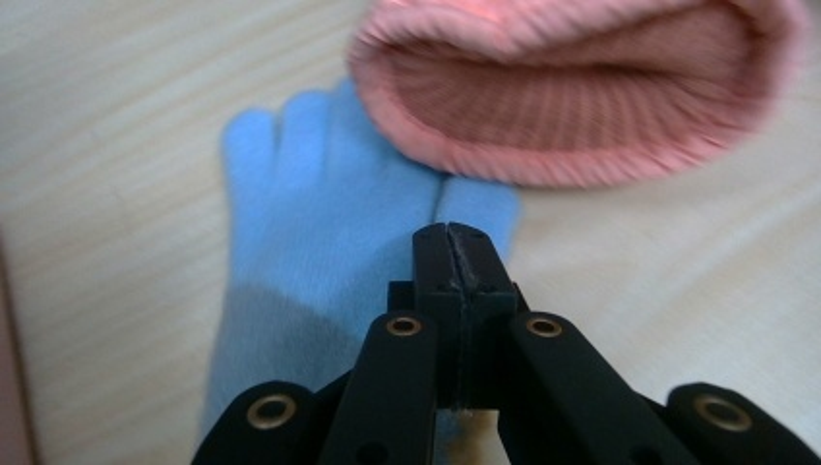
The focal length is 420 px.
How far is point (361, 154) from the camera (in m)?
0.11
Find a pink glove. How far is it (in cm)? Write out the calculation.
Location: (531, 92)
Edge pixels: (361, 93), (777, 93)
Size in pixels = 777 − 361 = 416 px
Real size ≈ 9.3 cm
Depth = focal length × real size / size in pixels = 420 × 9.3 / 416 = 9.4 cm
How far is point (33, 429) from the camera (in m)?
0.11
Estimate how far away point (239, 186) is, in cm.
12.5
